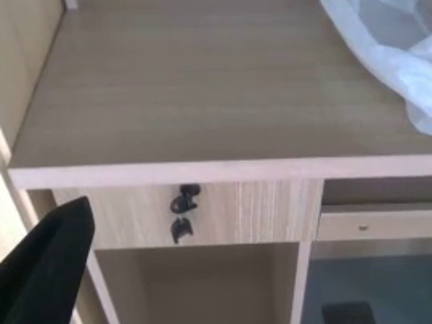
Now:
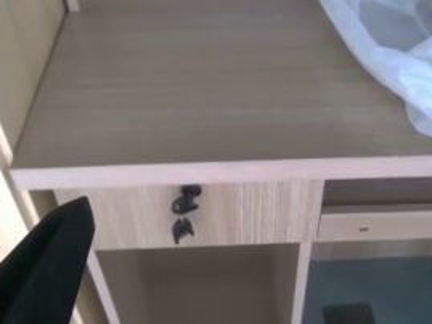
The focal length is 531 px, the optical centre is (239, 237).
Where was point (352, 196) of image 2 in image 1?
[352, 195]
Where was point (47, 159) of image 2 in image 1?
[45, 158]
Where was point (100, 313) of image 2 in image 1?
[99, 313]
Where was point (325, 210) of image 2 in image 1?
[324, 210]
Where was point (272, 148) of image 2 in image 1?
[271, 147]
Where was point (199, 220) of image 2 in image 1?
[198, 219]
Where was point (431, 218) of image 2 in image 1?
[431, 217]
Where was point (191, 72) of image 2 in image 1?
[190, 71]
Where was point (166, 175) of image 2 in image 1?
[165, 175]
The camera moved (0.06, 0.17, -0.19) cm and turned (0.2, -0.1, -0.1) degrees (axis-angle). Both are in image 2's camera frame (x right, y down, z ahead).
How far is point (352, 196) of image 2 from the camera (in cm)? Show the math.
Match in image 1: (352, 195)
Lens distortion: small
With the camera's turn undone = (352, 195) rotated by (-0.2, 0.1, 0.1) degrees = (353, 197)
Disparity in x = 353 - 352 = 1 px, too small to triangulate
Depth by eye ≈ 62.9 cm
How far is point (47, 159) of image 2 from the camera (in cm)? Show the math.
Match in image 1: (45, 158)
Lens distortion: small
With the camera's turn undone = (45, 158) rotated by (-0.2, 0.1, 0.1) degrees = (46, 160)
Disparity in x = 46 - 47 = -1 px, too small to triangulate
Depth by eye ≈ 53.0 cm
